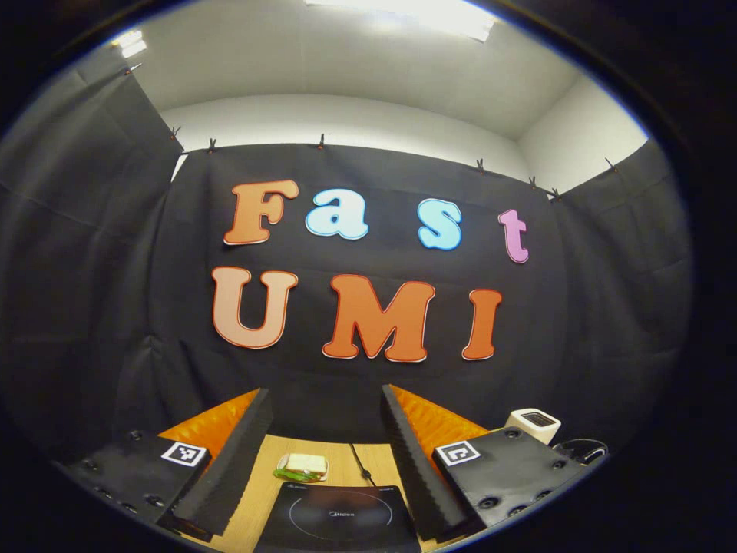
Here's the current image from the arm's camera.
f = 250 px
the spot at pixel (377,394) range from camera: 758 millimetres
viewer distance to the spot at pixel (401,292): 812 millimetres
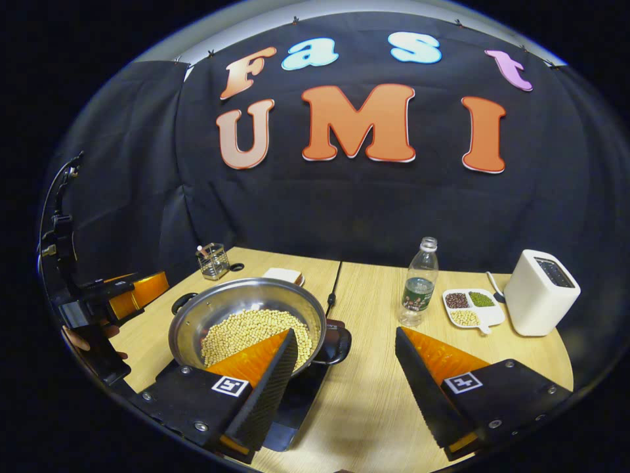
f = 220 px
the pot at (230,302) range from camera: 366 millimetres
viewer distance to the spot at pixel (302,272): 636 millimetres
